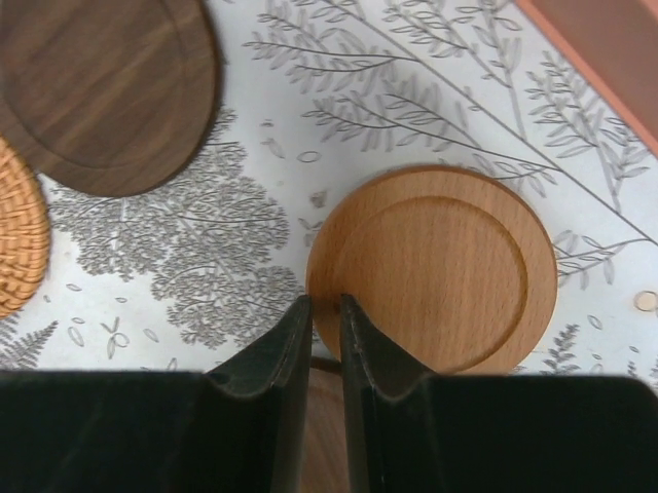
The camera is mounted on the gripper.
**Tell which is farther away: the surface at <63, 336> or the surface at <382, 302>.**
The surface at <63, 336>.

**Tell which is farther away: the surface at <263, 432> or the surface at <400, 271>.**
The surface at <400, 271>.

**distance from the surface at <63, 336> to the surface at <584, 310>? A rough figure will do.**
Roughly 22 centimetres.

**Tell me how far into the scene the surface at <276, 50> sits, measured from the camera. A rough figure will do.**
Roughly 14 centimetres.

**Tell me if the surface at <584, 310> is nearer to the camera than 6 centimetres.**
No.

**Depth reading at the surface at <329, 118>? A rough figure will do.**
Roughly 14 centimetres.

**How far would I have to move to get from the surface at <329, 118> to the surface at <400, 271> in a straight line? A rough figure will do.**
Roughly 6 centimetres.

